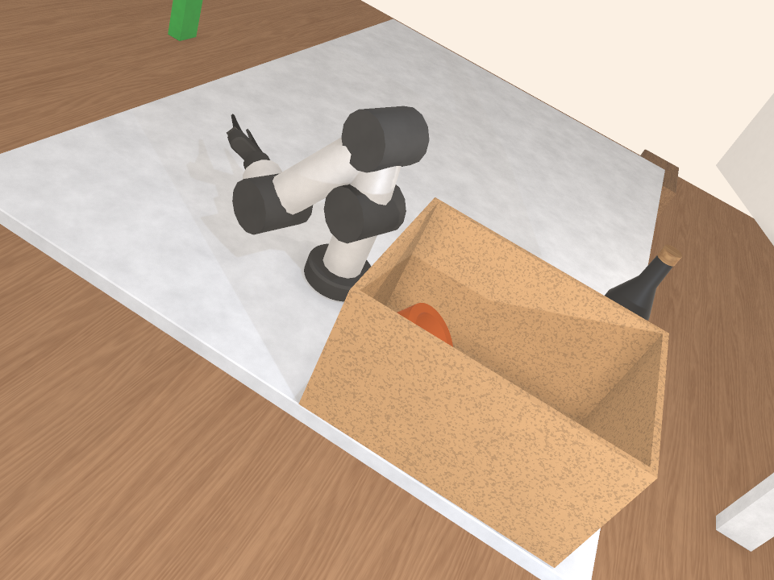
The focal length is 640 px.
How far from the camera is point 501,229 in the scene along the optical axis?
1442mm

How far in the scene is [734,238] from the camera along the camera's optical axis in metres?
4.463

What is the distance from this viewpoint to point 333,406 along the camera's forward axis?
2.790ft

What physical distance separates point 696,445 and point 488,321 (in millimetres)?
2003

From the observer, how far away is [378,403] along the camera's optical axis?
0.814 metres

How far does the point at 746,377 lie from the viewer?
3143mm

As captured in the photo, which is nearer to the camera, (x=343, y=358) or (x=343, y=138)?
(x=343, y=358)

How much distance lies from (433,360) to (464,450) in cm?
13.5

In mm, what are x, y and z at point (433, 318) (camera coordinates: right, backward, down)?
(70, -962, 43)

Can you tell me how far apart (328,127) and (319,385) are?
834mm

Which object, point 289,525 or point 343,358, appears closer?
point 343,358

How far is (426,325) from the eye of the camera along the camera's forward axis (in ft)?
3.198

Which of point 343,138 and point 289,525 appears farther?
point 289,525

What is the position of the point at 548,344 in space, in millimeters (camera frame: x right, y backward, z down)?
(257, -1014, 87)

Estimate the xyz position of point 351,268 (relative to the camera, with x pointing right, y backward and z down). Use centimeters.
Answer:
(-5.7, -104.5, -3.5)

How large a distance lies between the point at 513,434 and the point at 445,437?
8.9cm

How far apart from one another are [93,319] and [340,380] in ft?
4.709

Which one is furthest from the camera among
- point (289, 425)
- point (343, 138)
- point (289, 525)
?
point (289, 425)

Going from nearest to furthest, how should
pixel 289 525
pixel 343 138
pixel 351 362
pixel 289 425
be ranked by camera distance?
1. pixel 351 362
2. pixel 343 138
3. pixel 289 525
4. pixel 289 425

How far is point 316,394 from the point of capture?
852 millimetres

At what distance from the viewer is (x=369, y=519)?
1.816m

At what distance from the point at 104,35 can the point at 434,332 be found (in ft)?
10.276

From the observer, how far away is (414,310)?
92.3 cm
